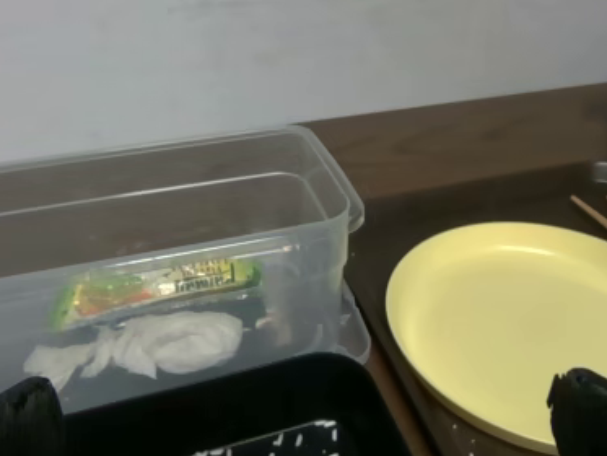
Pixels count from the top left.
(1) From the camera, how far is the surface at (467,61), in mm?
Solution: Around 631 millimeters
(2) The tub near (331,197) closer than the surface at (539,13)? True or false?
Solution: True
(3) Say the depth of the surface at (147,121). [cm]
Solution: Around 57.8 centimeters
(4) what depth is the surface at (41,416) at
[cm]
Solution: Around 9.2 centimeters
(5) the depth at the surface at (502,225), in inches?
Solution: Around 15.1 inches
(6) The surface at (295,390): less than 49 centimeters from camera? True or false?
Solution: True
